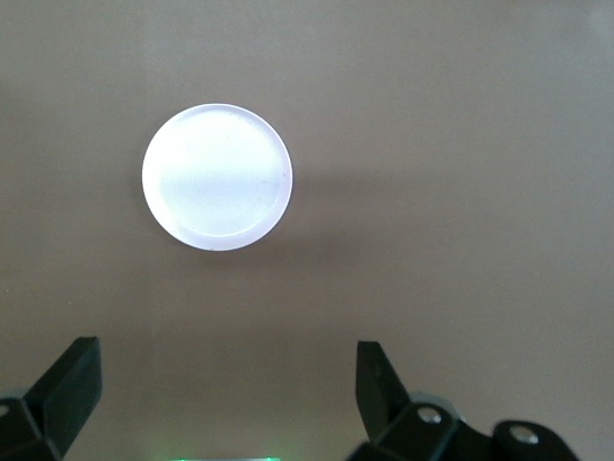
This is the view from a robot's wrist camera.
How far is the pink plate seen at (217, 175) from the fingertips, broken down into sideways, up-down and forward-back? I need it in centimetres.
left 4.2, up 3.4, forward 40.1
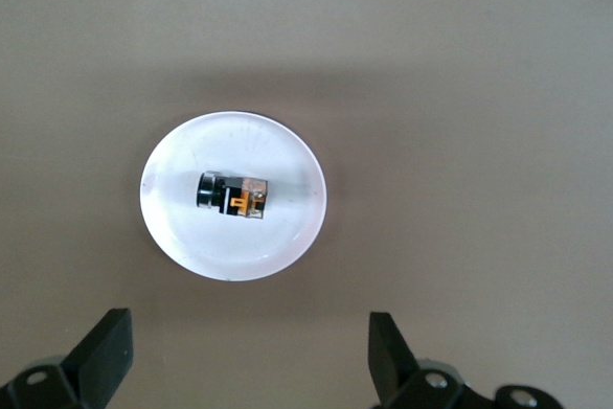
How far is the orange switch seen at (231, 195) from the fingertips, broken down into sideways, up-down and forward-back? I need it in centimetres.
left 3.4, up 1.4, forward 22.8
